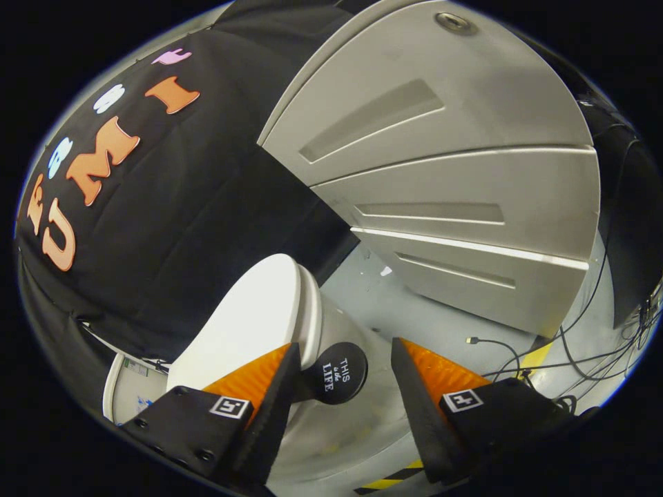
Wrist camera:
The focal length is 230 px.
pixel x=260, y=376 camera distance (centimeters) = 9.2
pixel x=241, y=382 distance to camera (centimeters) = 8.5
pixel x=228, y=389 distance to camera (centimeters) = 7.6
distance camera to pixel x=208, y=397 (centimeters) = 6.0
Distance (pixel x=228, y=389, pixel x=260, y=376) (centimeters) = 2.0
